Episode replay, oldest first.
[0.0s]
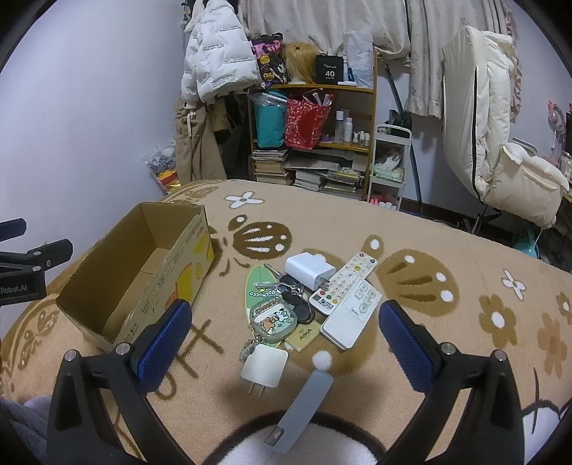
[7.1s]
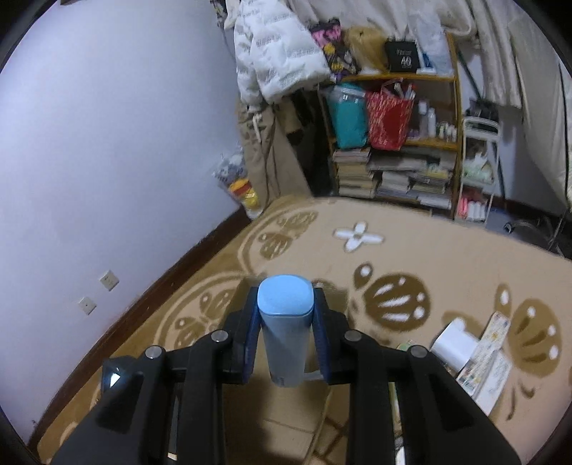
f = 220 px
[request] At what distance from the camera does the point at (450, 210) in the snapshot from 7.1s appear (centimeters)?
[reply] The scene depth at the point at (450, 210) in the snapshot from 7.1s is 91.3cm.
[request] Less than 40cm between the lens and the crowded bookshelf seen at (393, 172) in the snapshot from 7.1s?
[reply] No
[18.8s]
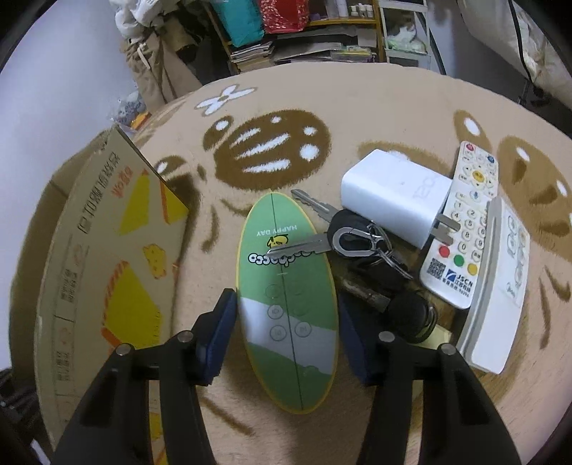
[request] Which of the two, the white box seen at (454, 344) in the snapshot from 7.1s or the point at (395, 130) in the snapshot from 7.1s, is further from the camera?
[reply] Of the white box seen at (454, 344) in the snapshot from 7.1s and the point at (395, 130) in the snapshot from 7.1s, the one sitting further away is the point at (395, 130) in the snapshot from 7.1s.
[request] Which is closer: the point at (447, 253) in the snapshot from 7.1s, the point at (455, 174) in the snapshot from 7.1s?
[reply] Of the point at (447, 253) in the snapshot from 7.1s and the point at (455, 174) in the snapshot from 7.1s, the one in front from the camera's view is the point at (447, 253) in the snapshot from 7.1s.
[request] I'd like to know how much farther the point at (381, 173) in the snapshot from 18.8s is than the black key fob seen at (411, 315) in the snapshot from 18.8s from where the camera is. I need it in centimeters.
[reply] The front-to-back separation from the black key fob seen at (411, 315) in the snapshot from 18.8s back to the point at (381, 173) in the snapshot from 18.8s is 2.2cm.
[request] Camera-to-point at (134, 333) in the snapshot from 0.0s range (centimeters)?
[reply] The depth of the point at (134, 333) in the snapshot from 0.0s is 16.7cm.
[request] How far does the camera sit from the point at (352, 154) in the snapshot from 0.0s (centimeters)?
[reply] Looking through the camera, the point at (352, 154) in the snapshot from 0.0s is about 111.4cm away.
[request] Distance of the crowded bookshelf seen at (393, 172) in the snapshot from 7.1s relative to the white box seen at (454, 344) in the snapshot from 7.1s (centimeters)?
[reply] The straight-line distance between the white box seen at (454, 344) in the snapshot from 7.1s and the crowded bookshelf seen at (393, 172) in the snapshot from 7.1s is 97.7cm.
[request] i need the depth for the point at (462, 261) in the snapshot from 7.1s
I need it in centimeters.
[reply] The point at (462, 261) in the snapshot from 7.1s appears at a camera distance of 32.4cm.
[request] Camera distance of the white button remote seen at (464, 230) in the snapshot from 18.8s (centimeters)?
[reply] From where the picture was taken, the white button remote seen at (464, 230) in the snapshot from 18.8s is about 10.5cm away.
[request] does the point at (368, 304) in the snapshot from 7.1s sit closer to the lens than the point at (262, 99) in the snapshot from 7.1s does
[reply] Yes
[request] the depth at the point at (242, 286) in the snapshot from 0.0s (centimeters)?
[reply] The distance from the camera to the point at (242, 286) in the snapshot from 0.0s is 34.0cm.
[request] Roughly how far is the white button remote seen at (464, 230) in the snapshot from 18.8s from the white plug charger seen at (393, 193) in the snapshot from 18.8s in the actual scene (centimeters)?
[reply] Going straight from the white button remote seen at (464, 230) in the snapshot from 18.8s to the white plug charger seen at (393, 193) in the snapshot from 18.8s covers 5.7cm.
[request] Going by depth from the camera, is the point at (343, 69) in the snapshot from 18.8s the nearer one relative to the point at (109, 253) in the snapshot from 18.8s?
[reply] No
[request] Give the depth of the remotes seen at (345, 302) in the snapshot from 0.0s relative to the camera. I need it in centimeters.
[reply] From the lens, the remotes seen at (345, 302) in the snapshot from 0.0s is about 28.1cm away.
